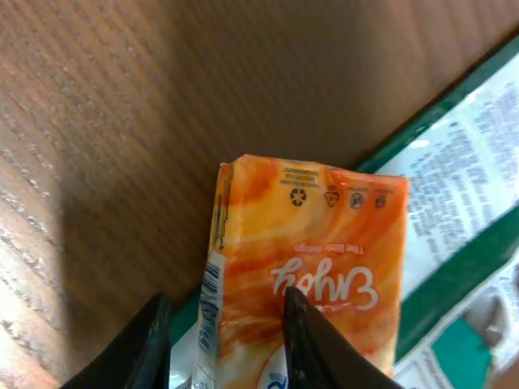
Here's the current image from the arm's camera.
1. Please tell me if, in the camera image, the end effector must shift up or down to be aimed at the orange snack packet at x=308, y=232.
up
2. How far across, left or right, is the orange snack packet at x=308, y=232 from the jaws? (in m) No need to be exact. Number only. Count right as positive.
+0.02
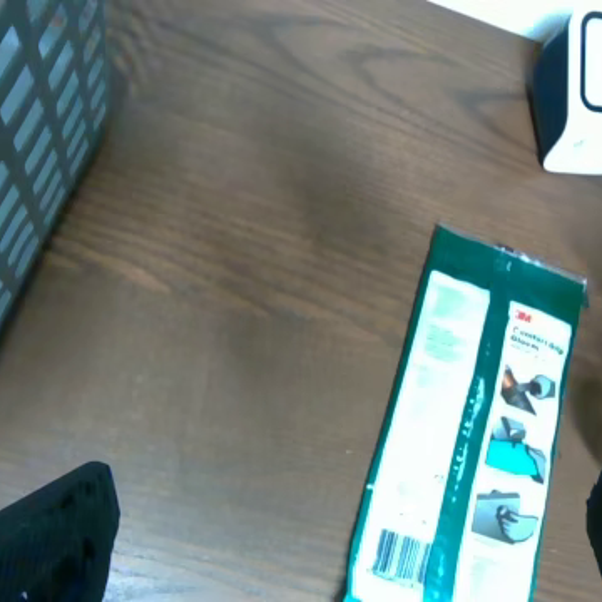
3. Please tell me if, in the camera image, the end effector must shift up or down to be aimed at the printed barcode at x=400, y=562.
down
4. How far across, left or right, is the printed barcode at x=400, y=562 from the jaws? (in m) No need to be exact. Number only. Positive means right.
+0.03
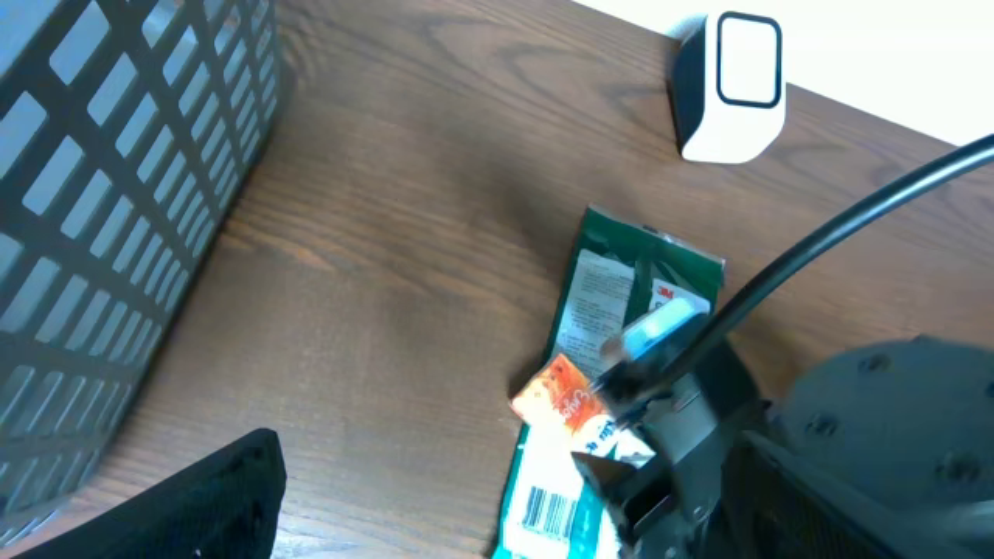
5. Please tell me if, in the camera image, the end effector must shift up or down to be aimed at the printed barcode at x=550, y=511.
down
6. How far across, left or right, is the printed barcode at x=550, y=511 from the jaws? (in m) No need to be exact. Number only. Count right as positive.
+0.04
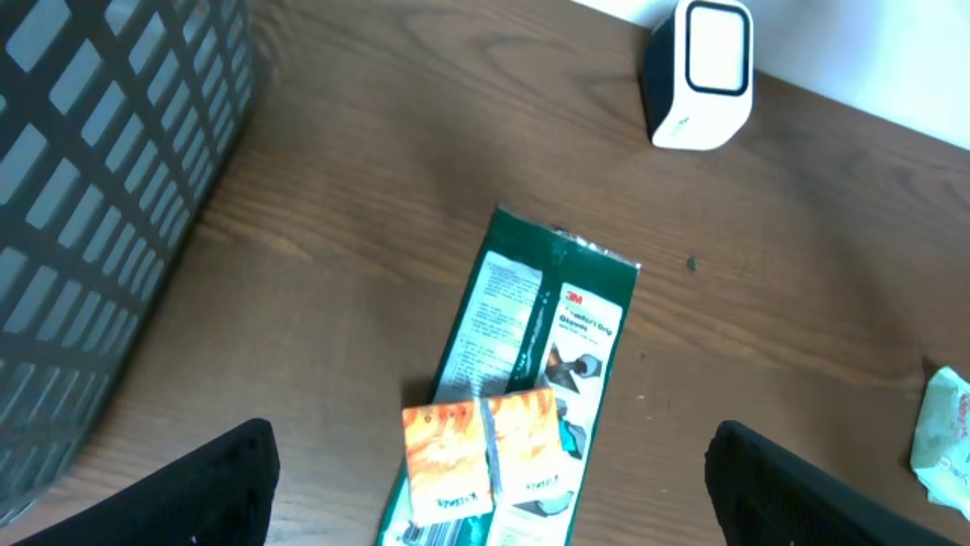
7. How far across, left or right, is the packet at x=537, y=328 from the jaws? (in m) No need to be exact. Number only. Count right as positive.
+0.04
